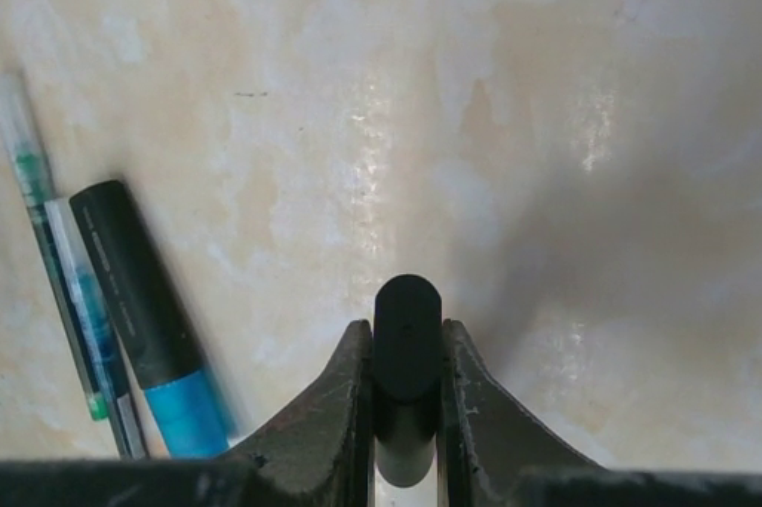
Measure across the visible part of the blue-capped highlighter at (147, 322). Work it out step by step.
Real size ≈ 2.4 cm
Endpoints: (119, 335), (183, 308)
Apparent size = sqrt((183 - 119)^2 + (335 - 308)^2) = 69 px
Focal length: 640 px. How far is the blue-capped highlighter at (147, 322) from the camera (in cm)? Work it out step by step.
Distance = focal length * real size / apparent size = 640 * 2.4 / 69 = 22.3 cm
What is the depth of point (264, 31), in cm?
17.9
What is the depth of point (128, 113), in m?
0.215
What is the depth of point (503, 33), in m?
0.147
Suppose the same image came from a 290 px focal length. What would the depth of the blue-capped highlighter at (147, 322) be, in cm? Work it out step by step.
Distance = focal length * real size / apparent size = 290 * 2.4 / 69 = 10.1 cm
